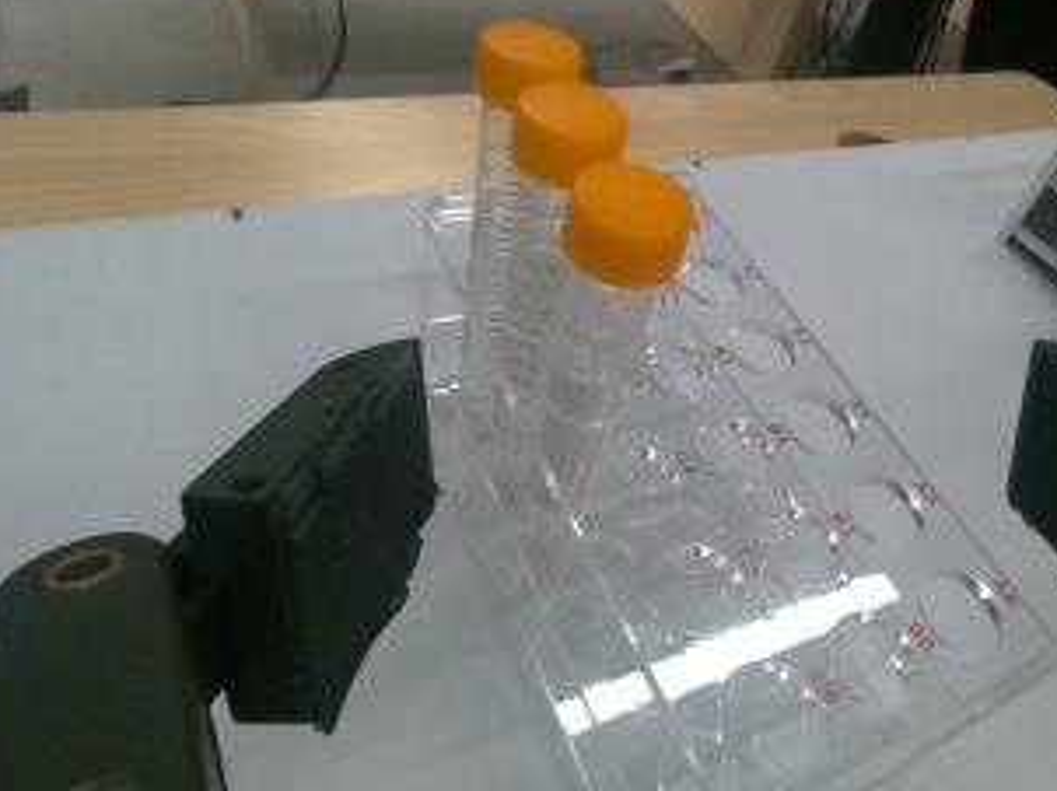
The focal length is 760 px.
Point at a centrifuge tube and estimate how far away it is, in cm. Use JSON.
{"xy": [631, 211], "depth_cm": 12.1}
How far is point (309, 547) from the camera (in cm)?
6.8
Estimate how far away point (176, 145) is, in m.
0.320
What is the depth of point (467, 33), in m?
1.837
